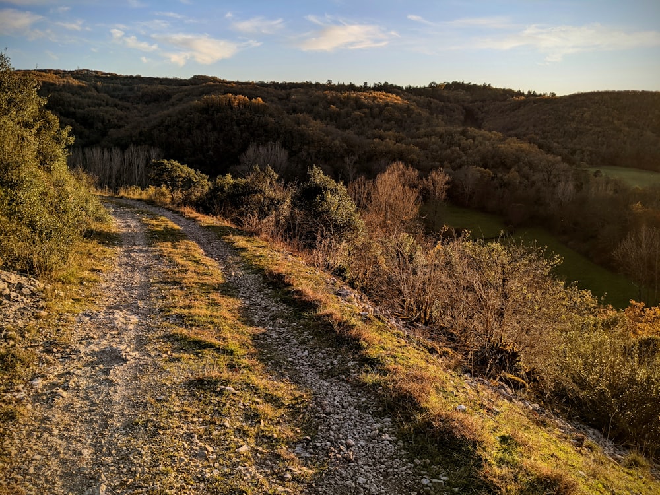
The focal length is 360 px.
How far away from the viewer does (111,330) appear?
796 cm

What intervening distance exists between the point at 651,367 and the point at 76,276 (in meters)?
16.6

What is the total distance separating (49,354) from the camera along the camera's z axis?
6695mm

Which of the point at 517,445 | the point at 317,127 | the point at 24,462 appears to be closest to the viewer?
the point at 24,462

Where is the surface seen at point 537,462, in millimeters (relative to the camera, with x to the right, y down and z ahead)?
(3053, 3170, 5332)

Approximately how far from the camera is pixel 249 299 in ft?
36.2

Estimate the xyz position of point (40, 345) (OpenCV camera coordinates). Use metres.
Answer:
(-5.48, 1.86, 6.87)

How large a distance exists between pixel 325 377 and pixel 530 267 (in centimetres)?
667

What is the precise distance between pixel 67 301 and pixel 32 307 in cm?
86

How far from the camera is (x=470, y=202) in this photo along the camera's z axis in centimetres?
5581

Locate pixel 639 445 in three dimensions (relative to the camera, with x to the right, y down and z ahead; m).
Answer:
(7.01, 4.47, 8.20)

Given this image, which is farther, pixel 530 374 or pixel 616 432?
pixel 530 374

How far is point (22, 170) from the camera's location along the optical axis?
33.2ft

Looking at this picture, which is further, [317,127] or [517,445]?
[317,127]

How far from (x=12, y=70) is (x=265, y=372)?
15.7m

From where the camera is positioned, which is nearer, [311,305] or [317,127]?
[311,305]

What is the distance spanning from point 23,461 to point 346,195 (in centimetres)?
1831

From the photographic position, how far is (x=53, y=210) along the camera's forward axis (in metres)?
11.2

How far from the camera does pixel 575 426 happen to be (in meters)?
8.59

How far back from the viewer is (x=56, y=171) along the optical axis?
15055 mm

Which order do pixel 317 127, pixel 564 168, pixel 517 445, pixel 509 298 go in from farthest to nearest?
pixel 317 127
pixel 564 168
pixel 509 298
pixel 517 445

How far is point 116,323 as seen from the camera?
8320mm

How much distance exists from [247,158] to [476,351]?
52200mm
